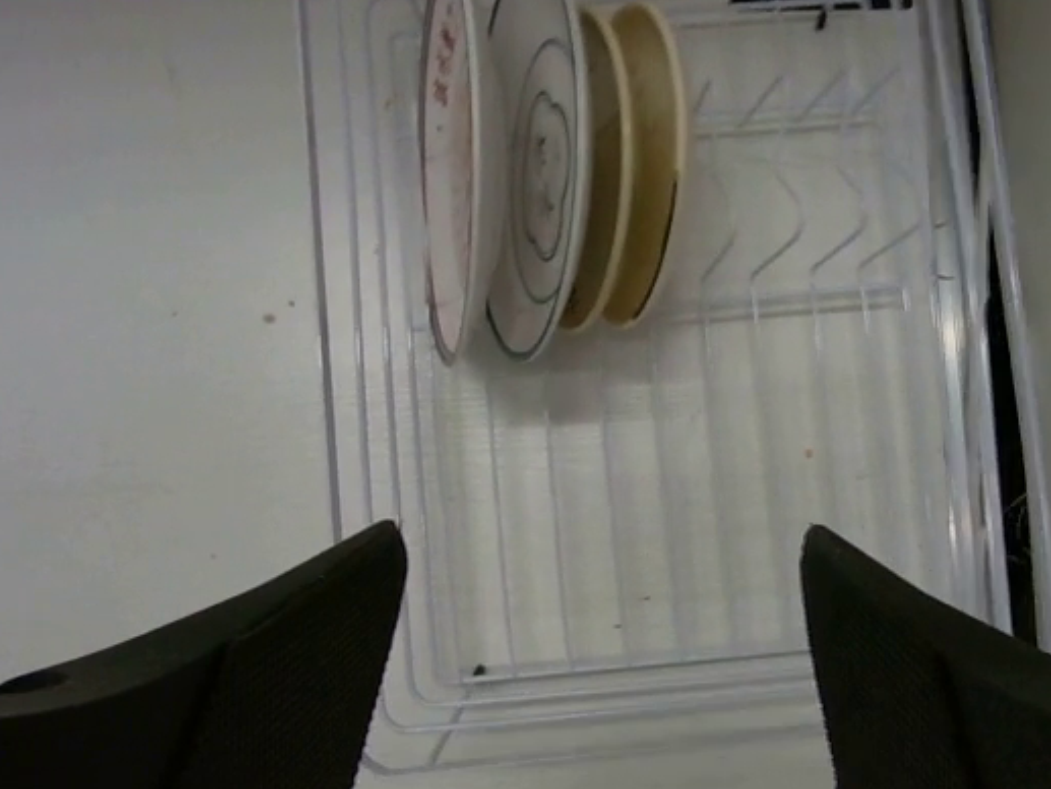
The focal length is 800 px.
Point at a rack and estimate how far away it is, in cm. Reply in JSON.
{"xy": [606, 501], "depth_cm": 45.4}
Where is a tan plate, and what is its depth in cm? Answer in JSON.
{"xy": [647, 43], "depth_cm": 33.4}
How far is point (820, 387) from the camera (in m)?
0.46
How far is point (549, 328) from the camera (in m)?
0.34
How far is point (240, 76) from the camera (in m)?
0.47
